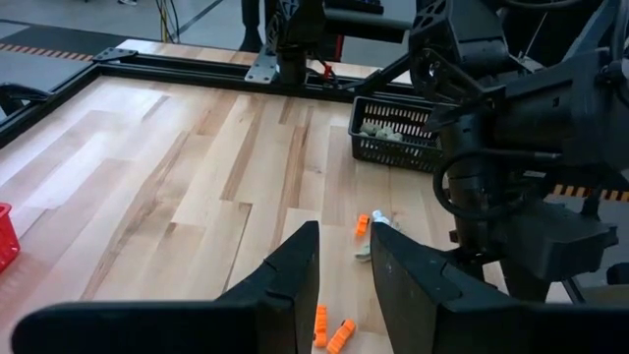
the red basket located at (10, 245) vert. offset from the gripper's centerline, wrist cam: down 4.3 in
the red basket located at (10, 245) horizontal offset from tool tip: left 12.2 in
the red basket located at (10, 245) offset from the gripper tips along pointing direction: 6.6 in
